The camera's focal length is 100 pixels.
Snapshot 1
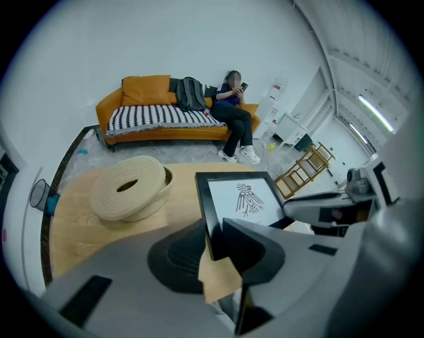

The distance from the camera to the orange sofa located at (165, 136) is 34 inches.
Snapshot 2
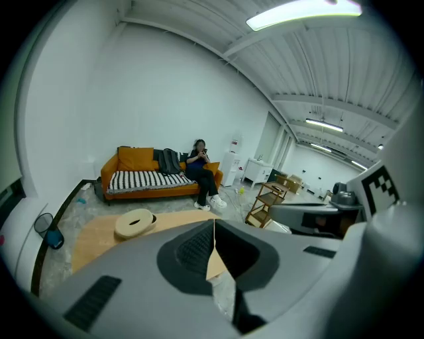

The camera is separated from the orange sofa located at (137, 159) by 48 inches.
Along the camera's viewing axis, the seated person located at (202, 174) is 56 inches out.
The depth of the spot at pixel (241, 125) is 91 inches.
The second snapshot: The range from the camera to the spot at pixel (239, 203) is 75 inches.
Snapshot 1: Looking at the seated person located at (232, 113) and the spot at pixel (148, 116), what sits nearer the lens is the spot at pixel (148, 116).
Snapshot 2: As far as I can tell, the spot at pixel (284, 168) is 202 inches from the camera.
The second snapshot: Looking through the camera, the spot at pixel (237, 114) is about 84 inches away.
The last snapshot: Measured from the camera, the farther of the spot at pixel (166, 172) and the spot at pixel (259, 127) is the spot at pixel (259, 127).
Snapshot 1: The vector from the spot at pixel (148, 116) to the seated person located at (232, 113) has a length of 32 inches.
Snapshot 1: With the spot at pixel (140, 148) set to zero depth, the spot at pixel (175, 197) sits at -24 inches.
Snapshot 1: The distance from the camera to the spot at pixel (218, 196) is 5 inches.
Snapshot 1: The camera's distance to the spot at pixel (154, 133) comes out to 31 inches.
